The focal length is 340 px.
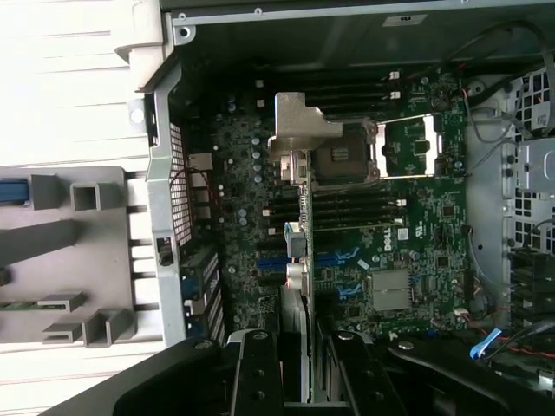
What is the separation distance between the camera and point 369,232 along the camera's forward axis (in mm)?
389

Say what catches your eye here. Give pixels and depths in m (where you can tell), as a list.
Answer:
- processor socket (347, 157): 0.378 m
- gpu (297, 243)
- seated memory modules (347, 209): 0.381 m
- open computer case (164, 191): 0.231 m
- motherboard (415, 224): 0.389 m

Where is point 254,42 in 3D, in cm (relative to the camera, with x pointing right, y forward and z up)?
(-1.9, 29.4, 14.8)

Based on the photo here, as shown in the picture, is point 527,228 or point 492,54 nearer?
point 492,54

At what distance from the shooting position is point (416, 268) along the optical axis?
0.39m

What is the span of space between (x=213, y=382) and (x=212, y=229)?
287mm

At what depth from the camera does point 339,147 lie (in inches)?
14.84

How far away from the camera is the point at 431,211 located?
38.8 cm

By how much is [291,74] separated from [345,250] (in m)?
0.20

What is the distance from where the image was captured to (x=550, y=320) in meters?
0.30

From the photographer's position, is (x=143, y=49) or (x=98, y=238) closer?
(x=143, y=49)

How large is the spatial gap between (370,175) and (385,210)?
1.66 inches

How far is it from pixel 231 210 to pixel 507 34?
0.30 m

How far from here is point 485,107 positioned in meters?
0.39

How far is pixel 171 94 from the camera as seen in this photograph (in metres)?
0.25

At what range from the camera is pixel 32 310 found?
0.37 meters

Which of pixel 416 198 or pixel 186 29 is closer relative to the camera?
pixel 186 29

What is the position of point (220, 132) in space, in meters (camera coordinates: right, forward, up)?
(-0.061, 0.375, 0.088)
